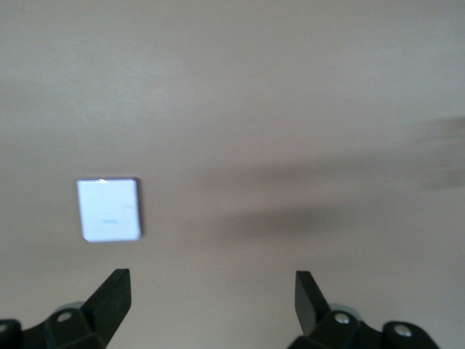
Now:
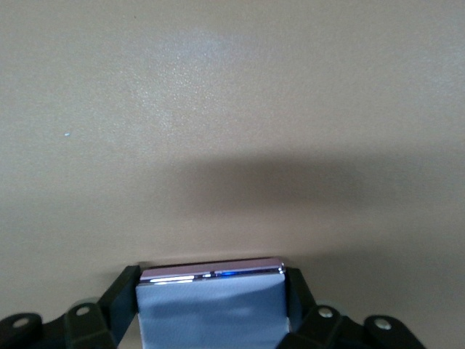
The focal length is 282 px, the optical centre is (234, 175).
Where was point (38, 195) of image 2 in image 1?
[36, 152]
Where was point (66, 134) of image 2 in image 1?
[47, 128]
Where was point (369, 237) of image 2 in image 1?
[168, 170]
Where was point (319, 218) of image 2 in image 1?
[149, 162]
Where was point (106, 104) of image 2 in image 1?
[64, 116]
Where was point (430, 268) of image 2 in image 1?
[192, 182]
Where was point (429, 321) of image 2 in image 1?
[193, 203]
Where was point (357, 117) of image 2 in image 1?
[161, 124]
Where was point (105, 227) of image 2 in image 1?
[64, 165]
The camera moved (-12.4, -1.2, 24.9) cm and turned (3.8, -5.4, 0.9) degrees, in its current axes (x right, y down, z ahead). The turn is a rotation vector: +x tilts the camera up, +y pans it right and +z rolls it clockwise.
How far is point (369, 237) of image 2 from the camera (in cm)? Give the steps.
Same point in image 1: (168, 170)
Lens distortion: small
Corrected for the turn = (168, 170) rotated by (-3.8, 5.4, -0.9) degrees = (196, 189)
Shift in x = 196 − 369 = -173 px
Pixels from centre = 196 − 234 = -38 px
Depth = (focal length × move right − pixels from centre × move ahead) ÷ shift = (282 × (-12.4) − (-38) × 24.9) ÷ (-173) = (-3496.8 − (-946.2)) ÷ (-173) = -2550.6 ÷ (-173) = 14.7 cm
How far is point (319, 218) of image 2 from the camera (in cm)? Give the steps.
Same point in image 1: (149, 162)
Lens distortion: small
Corrected for the turn = (149, 162) rotated by (-3.8, 5.4, -0.9) degrees = (177, 182)
Shift in x = 177 − 319 = -142 px
Pixels from centre = 177 − 234 = -57 px
Depth = (focal length × move right − pixels from centre × move ahead) ÷ shift = (282 × (-12.4) − (-57) × 24.9) ÷ (-142) = (-3496.8 − (-1419.3)) ÷ (-142) = -2077.5 ÷ (-142) = 14.6 cm
